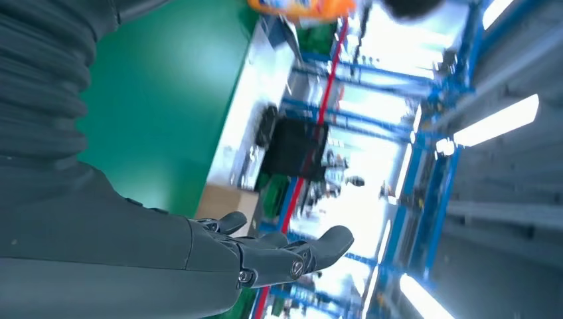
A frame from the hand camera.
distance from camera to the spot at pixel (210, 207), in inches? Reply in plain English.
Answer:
Measured from the camera, the spot at pixel (210, 207) is 31.6in away.
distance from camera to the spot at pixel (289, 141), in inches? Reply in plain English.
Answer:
Measured from the camera, the spot at pixel (289, 141) is 79.7in away.
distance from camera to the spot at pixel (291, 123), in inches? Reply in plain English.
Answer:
Measured from the camera, the spot at pixel (291, 123) is 79.0in away.
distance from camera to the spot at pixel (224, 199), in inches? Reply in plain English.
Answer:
Measured from the camera, the spot at pixel (224, 199) is 31.6in away.
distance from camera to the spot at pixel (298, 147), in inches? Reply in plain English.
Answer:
Measured from the camera, the spot at pixel (298, 147) is 79.7in away.
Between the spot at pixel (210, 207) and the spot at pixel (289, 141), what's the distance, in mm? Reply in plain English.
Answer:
Going straight from the spot at pixel (210, 207) to the spot at pixel (289, 141) covers 1279mm.
